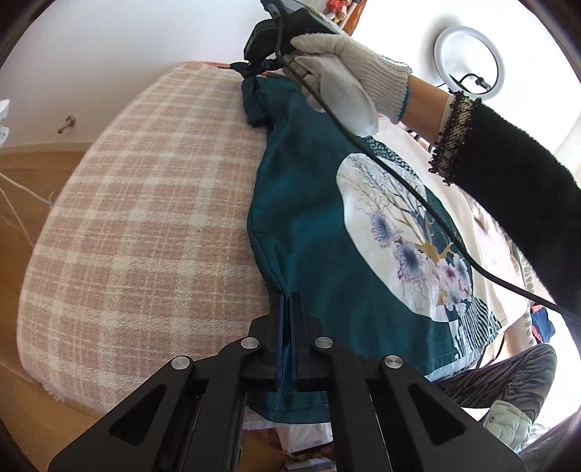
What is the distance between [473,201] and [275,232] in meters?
0.555

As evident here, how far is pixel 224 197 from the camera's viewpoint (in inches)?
7.19

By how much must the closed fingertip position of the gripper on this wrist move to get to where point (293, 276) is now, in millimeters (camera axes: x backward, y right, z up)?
(-27, 5, 10)

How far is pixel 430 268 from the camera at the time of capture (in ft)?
0.731

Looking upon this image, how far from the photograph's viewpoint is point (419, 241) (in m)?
0.242

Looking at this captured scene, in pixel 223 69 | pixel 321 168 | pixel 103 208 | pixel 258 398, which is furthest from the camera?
pixel 223 69

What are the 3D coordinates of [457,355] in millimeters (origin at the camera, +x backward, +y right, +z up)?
(-173, 194, -130)

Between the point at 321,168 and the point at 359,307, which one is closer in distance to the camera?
the point at 359,307

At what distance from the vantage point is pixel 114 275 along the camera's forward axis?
0.387 ft

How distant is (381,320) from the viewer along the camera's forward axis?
16.3 centimetres

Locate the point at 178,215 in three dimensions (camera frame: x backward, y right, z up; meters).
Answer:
(-0.159, -0.084, 0.020)

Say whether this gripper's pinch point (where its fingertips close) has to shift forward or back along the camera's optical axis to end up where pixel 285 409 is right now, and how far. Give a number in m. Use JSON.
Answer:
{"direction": "back", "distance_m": 0.024}

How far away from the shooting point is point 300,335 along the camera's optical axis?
0.083 m

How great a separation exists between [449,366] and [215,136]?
0.365 meters

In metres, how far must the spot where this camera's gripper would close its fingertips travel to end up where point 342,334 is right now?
0.055

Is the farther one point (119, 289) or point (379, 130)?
point (379, 130)

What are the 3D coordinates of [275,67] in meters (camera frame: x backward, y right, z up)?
(-0.272, -0.018, 0.271)

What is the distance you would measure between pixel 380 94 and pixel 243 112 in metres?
0.189

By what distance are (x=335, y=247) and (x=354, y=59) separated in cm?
18.8

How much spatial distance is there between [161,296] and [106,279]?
0.044m

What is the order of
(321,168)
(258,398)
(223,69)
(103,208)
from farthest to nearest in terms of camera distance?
(223,69), (321,168), (103,208), (258,398)

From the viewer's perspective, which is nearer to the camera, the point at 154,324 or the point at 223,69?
the point at 154,324

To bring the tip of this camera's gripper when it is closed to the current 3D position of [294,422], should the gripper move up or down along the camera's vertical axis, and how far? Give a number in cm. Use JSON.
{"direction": "down", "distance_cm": 7.8}

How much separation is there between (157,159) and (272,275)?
15.8cm

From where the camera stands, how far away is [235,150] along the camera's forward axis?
0.723 feet

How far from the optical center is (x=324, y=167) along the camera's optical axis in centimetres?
24.5

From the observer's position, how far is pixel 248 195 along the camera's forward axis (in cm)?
19.2
